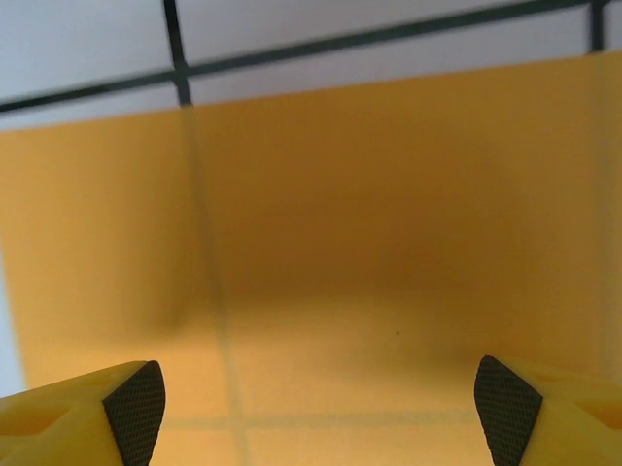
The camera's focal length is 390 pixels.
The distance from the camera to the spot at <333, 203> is 10.1cm.
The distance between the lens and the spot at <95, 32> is 10.3cm.
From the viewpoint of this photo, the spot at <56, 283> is 11.7cm away.
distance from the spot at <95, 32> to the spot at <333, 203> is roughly 8.0cm
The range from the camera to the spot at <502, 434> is 8.1cm.
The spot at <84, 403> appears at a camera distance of 7.0cm.
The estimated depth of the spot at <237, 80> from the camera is 10.0cm.
